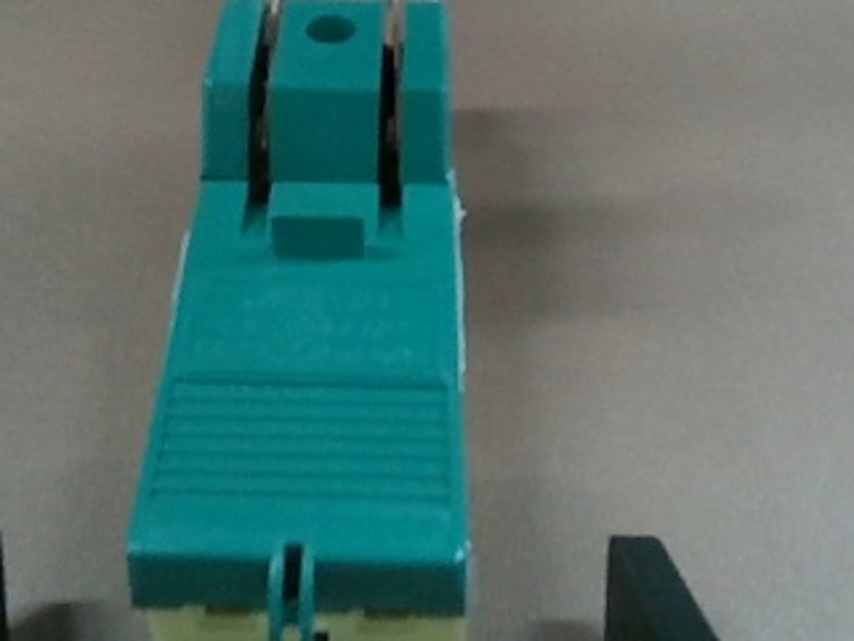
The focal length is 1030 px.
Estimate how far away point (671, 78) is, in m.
0.253
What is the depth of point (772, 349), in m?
0.191
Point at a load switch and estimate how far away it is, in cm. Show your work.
Position in the image: (312, 357)
Edge pixels: (179, 279), (461, 279)
Apparent size = 461 − 179 = 282 px
Physical size ≈ 4.4 cm
Depth = focal length × physical size / apparent size = 1030 × 4.4 / 282 = 16.1 cm
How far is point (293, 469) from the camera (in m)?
0.137
